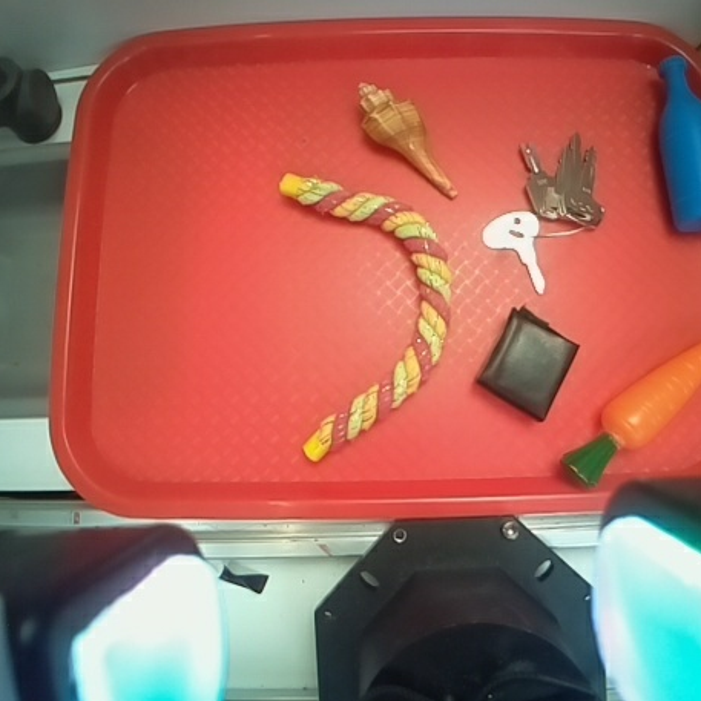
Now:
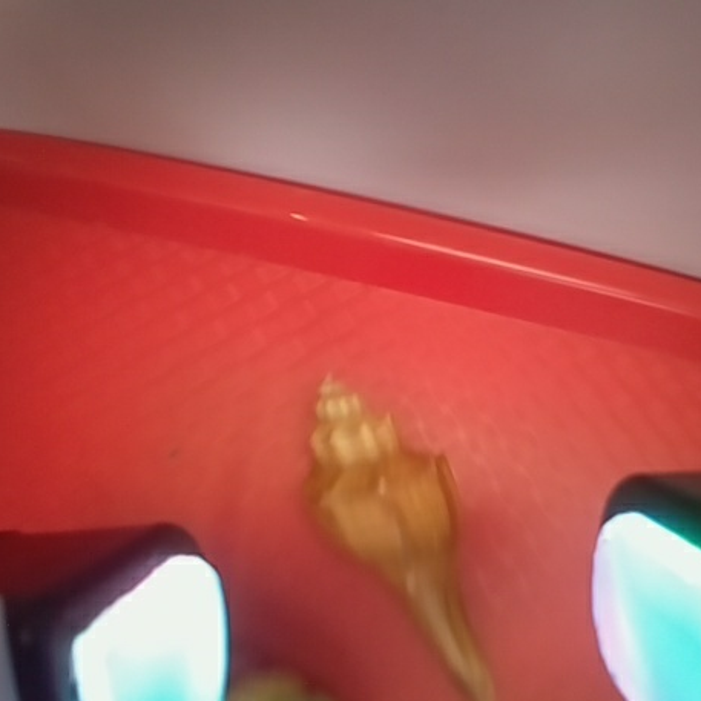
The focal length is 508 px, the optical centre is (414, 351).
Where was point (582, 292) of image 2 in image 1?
[468, 31]
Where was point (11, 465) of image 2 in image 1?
[238, 155]
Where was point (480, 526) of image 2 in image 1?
[443, 132]
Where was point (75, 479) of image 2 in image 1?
[269, 153]
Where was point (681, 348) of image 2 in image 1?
[522, 48]
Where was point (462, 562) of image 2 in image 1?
[437, 146]
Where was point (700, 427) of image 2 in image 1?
[536, 79]
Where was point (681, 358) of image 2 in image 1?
[523, 53]
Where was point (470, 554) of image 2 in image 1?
[440, 143]
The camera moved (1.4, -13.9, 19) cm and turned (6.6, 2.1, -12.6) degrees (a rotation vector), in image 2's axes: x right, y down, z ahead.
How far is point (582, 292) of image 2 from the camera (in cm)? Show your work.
In image 1: (468, 31)
Lens distortion: too large to triangulate
Estimated depth ≈ 14.7 cm
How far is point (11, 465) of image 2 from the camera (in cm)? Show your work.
In image 1: (238, 155)
Lens distortion: too large to triangulate
Estimated depth ≈ 12.9 cm
